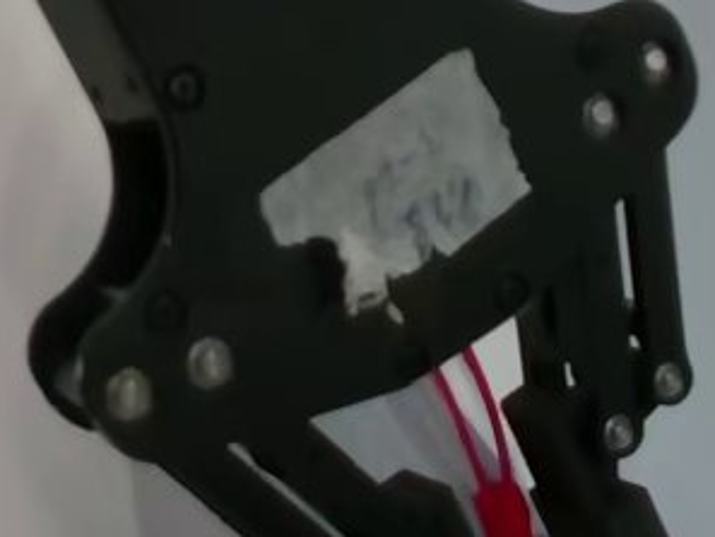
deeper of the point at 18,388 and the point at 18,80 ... The point at 18,80.
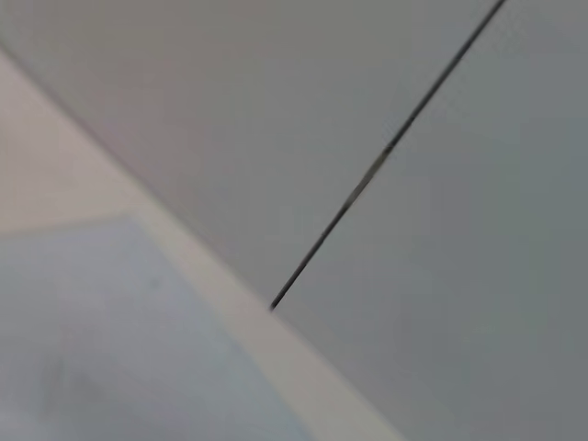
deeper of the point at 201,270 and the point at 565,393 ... The point at 201,270.
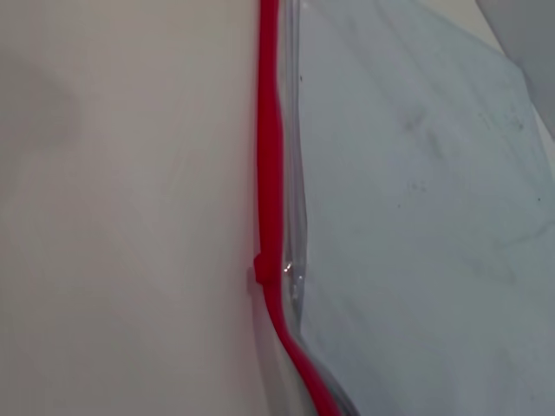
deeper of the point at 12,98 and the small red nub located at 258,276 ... The small red nub located at 258,276.
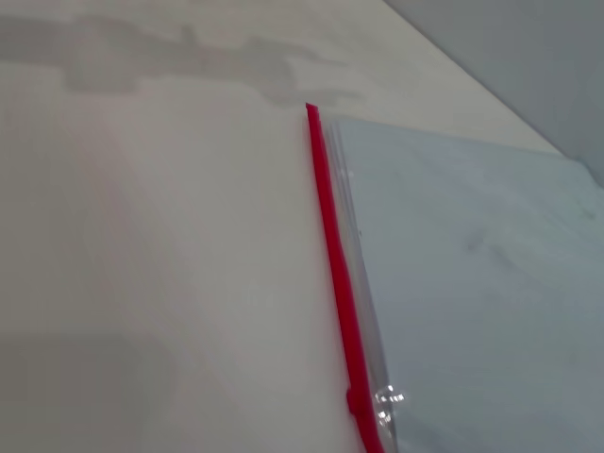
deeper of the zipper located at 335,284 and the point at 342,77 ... The point at 342,77.
